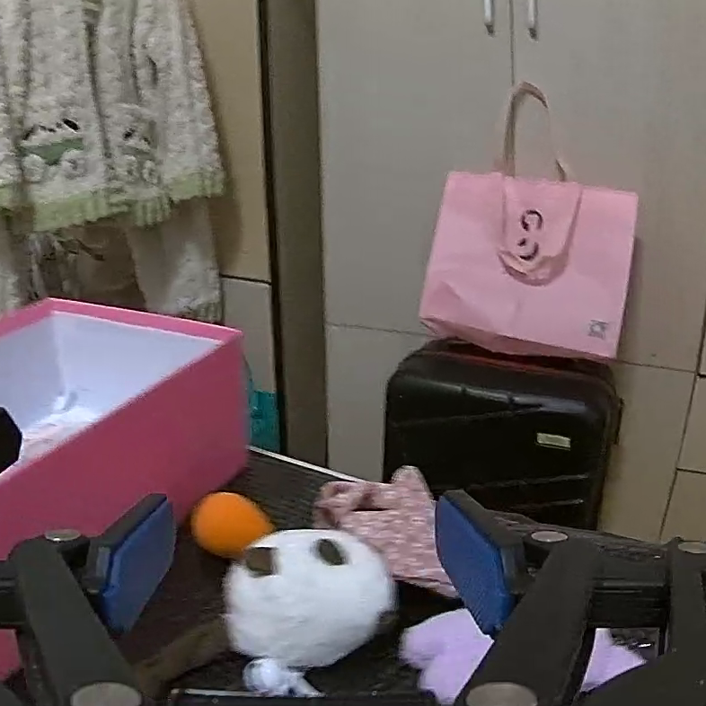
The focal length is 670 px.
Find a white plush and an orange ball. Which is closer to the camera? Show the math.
White plush: pixel (309, 612), depth ≈ 30.2 cm
Orange ball: pixel (229, 522), depth ≈ 39.6 cm
Depths: 30.2 < 39.6
Closer to the camera: white plush
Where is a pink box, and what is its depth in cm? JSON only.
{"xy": [144, 397], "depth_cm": 38.5}
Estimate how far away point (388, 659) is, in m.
0.323
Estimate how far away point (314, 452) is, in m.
1.482
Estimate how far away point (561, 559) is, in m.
0.087
